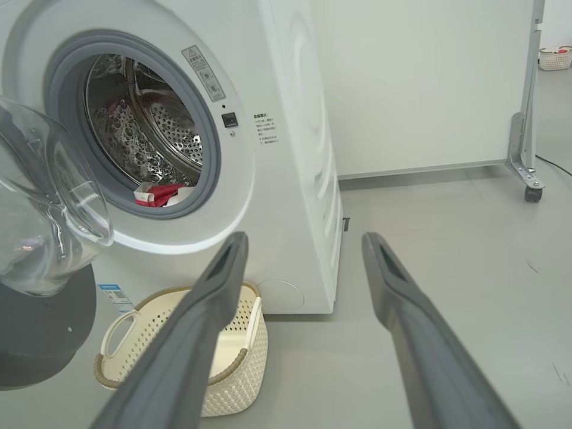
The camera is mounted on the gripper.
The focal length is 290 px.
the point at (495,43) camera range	28 inches
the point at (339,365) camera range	19 inches
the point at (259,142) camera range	15 inches
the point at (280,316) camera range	24 inches
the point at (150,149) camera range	26 inches
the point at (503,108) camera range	31 inches
